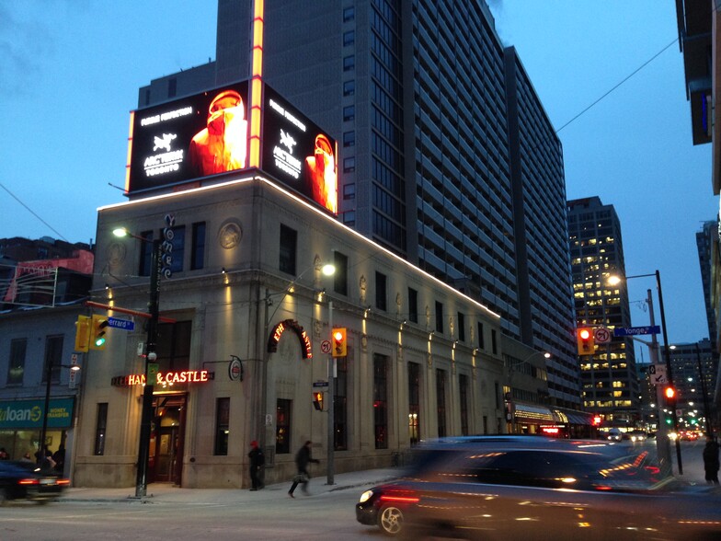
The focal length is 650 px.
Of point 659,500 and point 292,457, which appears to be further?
point 292,457

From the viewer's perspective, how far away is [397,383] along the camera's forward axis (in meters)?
39.2

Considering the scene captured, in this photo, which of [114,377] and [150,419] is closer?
[150,419]

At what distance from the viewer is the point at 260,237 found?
28.5 metres

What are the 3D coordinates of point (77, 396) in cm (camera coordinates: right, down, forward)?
(-1342, 596, 3086)

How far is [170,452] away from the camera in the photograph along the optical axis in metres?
28.3

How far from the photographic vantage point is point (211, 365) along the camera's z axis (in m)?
27.7

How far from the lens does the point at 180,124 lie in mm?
34656

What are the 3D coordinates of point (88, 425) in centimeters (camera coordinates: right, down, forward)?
(-1236, 705, 2959)

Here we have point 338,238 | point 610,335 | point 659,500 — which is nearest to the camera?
point 659,500

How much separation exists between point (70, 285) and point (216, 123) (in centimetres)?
1367

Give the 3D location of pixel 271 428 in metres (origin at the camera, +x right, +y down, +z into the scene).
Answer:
(-3.72, 6.62, 27.30)

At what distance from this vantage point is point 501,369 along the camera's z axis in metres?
59.5

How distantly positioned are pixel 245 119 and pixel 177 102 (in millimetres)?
4723

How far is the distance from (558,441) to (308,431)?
894 inches

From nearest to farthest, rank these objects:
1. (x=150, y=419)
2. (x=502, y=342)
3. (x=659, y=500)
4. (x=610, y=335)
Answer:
(x=659, y=500), (x=150, y=419), (x=610, y=335), (x=502, y=342)

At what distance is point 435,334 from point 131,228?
22289 millimetres

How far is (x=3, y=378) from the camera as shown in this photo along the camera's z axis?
33844mm

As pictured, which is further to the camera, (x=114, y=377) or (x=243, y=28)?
(x=243, y=28)

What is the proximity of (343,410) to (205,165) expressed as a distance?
1451 cm

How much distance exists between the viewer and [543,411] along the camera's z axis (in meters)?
77.9

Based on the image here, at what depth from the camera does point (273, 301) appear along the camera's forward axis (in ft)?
93.8

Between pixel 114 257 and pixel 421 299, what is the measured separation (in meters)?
20.9
